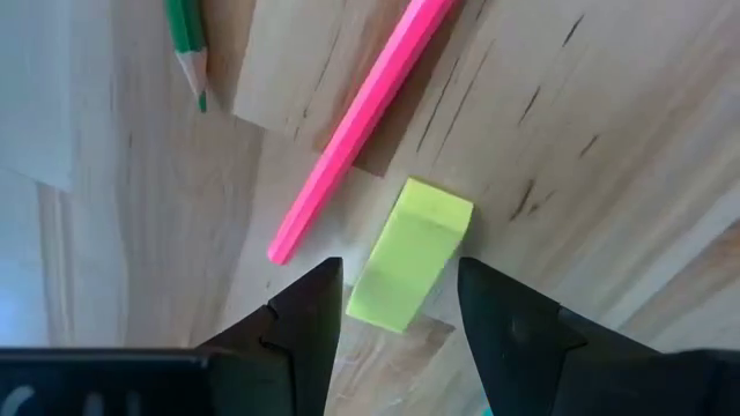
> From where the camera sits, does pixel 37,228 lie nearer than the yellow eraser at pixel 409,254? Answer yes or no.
no
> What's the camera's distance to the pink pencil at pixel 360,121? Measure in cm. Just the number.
9.2
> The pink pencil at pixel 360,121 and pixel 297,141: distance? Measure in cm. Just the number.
2.0
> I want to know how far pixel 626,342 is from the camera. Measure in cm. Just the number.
6.2
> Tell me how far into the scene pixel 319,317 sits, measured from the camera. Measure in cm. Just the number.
7.5
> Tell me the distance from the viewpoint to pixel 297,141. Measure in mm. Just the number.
101
